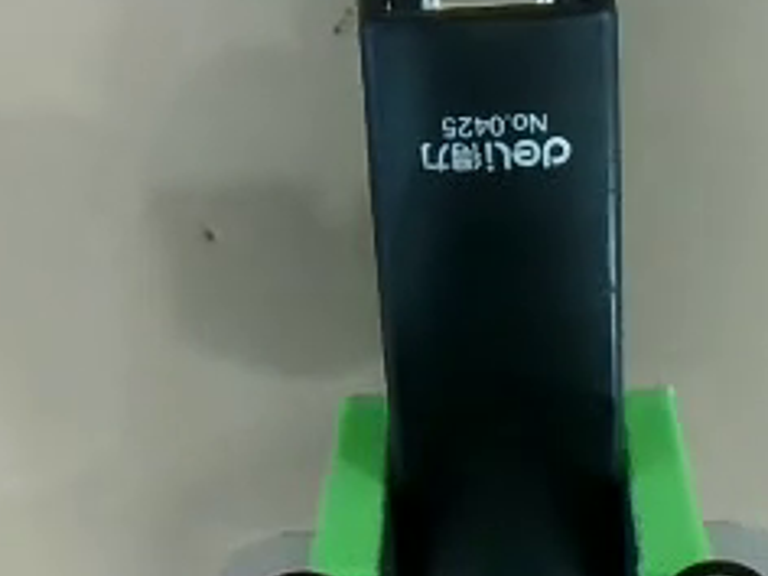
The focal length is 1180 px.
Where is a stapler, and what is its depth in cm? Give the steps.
Location: (486, 304)
Edge pixels: (385, 355), (619, 345)
Apparent span = sqrt((619 - 385)^2 + (355 - 345)^2) = 234 px
Real span ≈ 2.5 cm
Depth = focal length * real span / apparent span = 1180 * 2.5 / 234 = 12.6 cm
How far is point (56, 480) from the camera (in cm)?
19.2
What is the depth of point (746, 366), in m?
0.187
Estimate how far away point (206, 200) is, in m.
0.168
